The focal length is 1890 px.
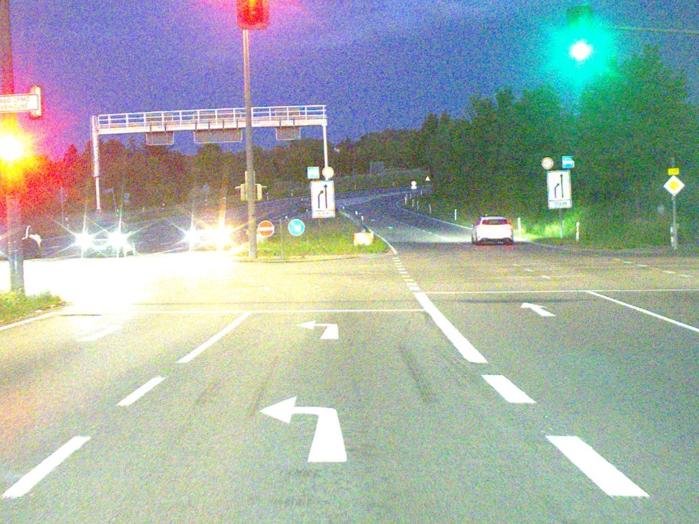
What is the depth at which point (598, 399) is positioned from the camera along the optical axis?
1764 centimetres

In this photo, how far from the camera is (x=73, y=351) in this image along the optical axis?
80.5 ft

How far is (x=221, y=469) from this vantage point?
12.3 meters

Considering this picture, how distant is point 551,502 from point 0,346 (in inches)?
634

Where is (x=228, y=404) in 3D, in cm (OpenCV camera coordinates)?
(-109, 127, 1697)

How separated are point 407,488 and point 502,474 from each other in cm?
86

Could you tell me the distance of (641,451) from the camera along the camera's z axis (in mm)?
13519

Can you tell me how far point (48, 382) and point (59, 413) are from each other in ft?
11.0

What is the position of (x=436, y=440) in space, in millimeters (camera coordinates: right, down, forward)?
(646, 1326, 14135)

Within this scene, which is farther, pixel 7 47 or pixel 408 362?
pixel 7 47

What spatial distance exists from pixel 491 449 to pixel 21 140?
84.3 ft

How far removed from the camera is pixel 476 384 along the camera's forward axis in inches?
749

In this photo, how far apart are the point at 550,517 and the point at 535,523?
33 centimetres

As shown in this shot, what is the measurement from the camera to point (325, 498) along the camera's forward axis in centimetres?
1116

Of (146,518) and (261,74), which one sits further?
(261,74)

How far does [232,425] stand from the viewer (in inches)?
599

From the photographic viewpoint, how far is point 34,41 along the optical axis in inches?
1495

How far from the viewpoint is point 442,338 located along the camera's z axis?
89.0 ft

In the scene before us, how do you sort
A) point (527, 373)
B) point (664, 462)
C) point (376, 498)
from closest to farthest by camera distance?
point (376, 498) → point (664, 462) → point (527, 373)

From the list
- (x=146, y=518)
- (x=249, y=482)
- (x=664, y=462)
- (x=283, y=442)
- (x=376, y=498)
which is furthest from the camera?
(x=283, y=442)

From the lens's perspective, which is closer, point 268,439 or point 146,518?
point 146,518

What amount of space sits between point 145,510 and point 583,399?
25.3ft

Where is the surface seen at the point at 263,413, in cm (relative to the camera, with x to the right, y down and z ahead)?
(-73, 129, 1615)
